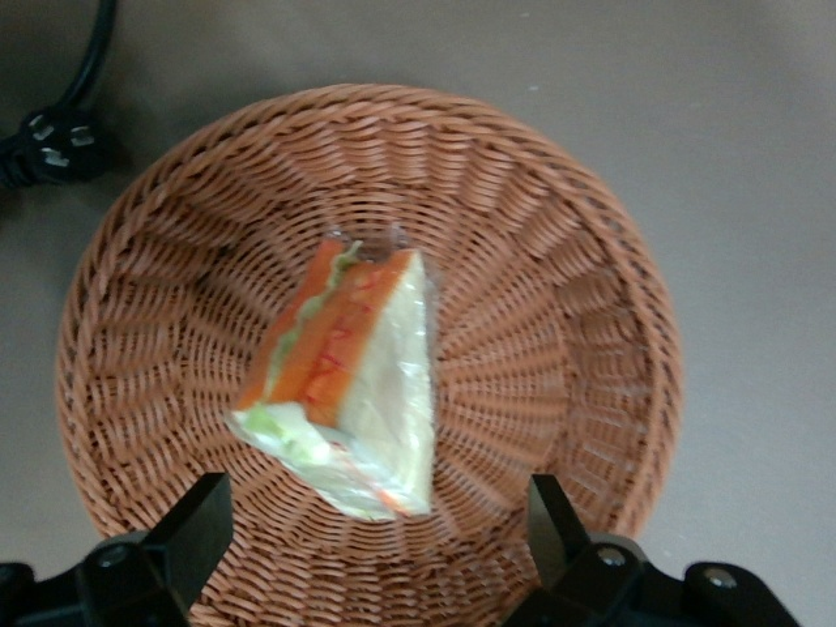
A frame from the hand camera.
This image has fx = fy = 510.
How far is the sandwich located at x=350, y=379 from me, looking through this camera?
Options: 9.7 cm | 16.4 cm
16.4 cm
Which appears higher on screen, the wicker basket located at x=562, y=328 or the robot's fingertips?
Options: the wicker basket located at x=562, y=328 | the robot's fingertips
the wicker basket located at x=562, y=328
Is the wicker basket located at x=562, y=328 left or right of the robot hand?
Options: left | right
right
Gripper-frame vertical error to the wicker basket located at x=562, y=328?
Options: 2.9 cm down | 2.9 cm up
2.9 cm up
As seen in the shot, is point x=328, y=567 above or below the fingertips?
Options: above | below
below
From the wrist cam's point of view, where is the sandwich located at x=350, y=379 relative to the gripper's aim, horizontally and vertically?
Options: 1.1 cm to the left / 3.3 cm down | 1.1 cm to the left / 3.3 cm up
1.1 cm to the left / 3.3 cm up
